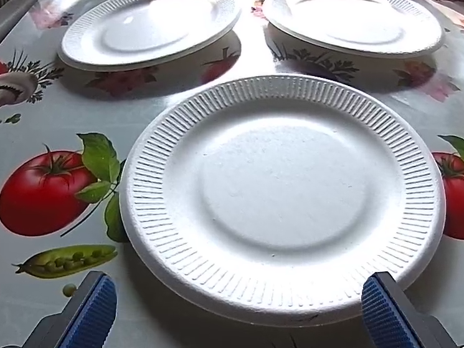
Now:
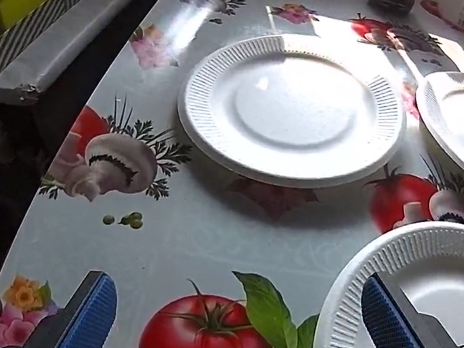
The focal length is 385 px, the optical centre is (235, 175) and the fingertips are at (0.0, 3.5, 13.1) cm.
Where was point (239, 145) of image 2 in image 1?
[98, 57]
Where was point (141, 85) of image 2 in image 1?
[36, 40]
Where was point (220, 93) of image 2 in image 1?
[92, 31]
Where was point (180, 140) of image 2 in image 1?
[57, 66]
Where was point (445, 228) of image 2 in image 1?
[268, 76]
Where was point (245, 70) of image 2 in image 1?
[117, 15]
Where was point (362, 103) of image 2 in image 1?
[209, 14]
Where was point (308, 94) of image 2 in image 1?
[164, 18]
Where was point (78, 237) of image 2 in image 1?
out of view
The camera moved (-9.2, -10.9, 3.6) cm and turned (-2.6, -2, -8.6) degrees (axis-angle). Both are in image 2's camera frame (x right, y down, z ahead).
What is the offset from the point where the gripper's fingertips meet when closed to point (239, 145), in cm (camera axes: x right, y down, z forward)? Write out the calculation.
Same point in image 1: (98, 57)
Lens distortion: too large to triangulate
Estimated depth ≈ 26.1 cm
Right of the camera = (x - centre x) · depth / focal length = (239 - 235) · 26.1 / 385 = 0.3 cm
Down from the camera = (y - centre y) · depth / focal length = (145 - 175) · 26.1 / 385 = -2.0 cm
From the fingertips = (right, down, depth) - fingertips = (0.3, -2.0, 26.1) - (0.0, 3.5, 13.1) = (0.3, -5.5, 13.0) cm
If I closed now, would that point be between the fingertips? no
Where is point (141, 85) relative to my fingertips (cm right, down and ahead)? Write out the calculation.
Same point in image 1: (36, 40)
Lens distortion: too large to triangulate
Estimated depth ≈ 30.4 cm
Right of the camera ≈ -7.7 cm
Down from the camera ≈ -7.5 cm
From the fingertips = (right, down, depth) - fingertips = (-7.7, -7.5, 30.4) - (0.0, 3.5, 13.1) = (-7.7, -11.0, 17.3) cm
If I closed now, would that point be between the fingertips? no
